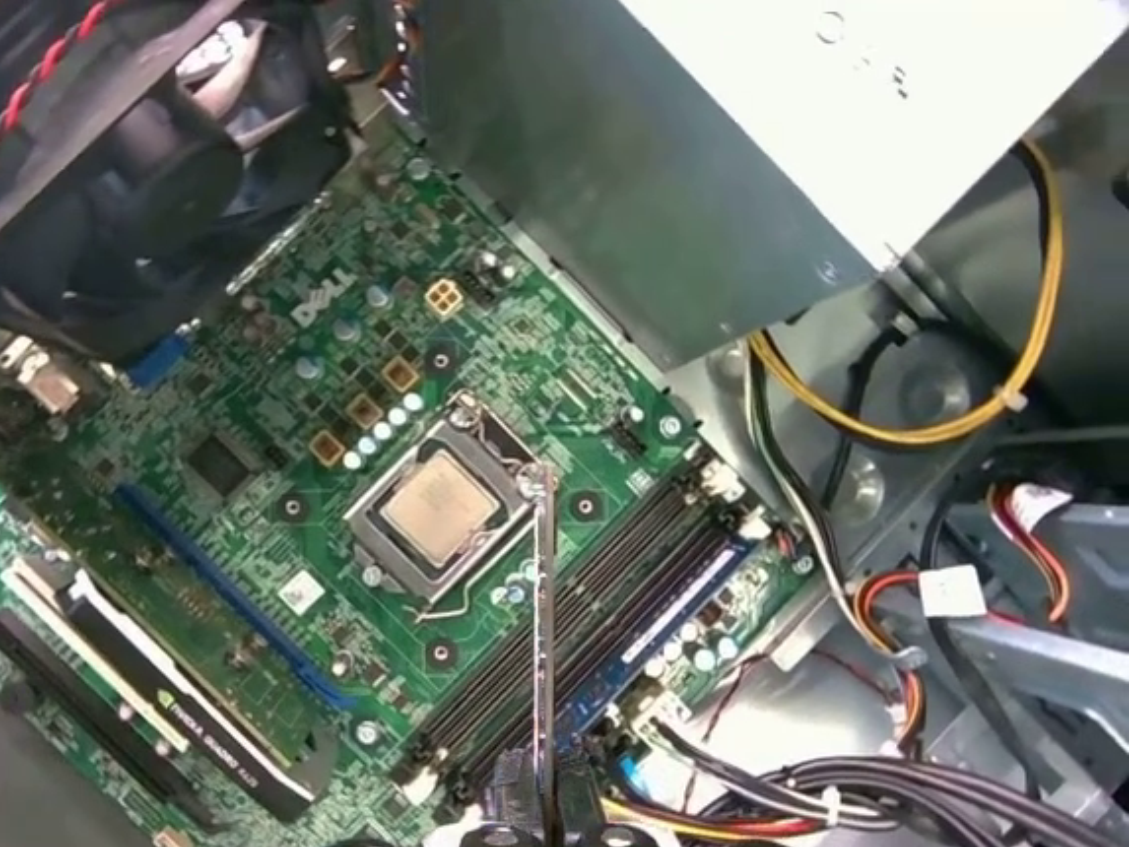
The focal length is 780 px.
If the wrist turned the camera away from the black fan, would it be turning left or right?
Right.

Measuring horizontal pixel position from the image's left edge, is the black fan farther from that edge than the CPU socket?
No.

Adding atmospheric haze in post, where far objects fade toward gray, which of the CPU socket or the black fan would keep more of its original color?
The black fan.

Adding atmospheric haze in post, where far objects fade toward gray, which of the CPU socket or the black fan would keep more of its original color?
The black fan.

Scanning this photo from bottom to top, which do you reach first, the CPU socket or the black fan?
The CPU socket.

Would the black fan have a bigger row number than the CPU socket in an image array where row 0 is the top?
No.

